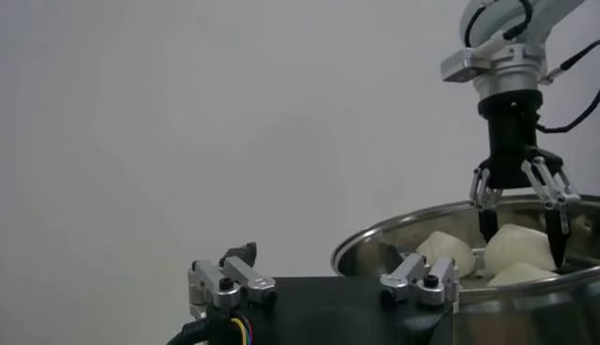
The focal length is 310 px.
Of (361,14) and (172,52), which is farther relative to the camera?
(361,14)

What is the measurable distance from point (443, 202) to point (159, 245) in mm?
597

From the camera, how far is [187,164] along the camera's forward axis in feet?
1.96

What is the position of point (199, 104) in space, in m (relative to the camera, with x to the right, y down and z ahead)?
(-0.202, -0.138, 0.599)

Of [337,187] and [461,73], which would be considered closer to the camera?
[461,73]

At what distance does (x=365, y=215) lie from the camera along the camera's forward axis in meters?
0.65

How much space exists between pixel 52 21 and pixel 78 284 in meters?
0.49

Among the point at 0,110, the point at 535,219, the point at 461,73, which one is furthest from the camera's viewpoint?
the point at 0,110

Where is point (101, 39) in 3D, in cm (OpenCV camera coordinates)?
(-37.7, -25.3, 57.1)

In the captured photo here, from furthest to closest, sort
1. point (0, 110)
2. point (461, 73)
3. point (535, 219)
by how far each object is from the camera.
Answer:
1. point (0, 110)
2. point (535, 219)
3. point (461, 73)

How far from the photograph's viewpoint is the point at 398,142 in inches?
25.98

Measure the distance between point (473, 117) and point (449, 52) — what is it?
0.15 meters

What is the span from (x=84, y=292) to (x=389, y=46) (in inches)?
30.57

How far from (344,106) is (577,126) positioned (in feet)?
1.88

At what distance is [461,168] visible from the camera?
0.68 m

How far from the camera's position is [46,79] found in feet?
1.83

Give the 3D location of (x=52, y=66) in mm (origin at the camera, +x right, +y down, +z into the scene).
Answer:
(-459, -200, 559)

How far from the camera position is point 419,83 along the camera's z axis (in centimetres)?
66.7

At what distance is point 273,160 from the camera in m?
0.62

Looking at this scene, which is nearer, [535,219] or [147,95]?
[535,219]

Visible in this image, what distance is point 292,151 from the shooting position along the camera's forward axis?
0.63 metres

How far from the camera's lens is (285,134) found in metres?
0.62

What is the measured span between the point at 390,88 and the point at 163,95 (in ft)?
1.51
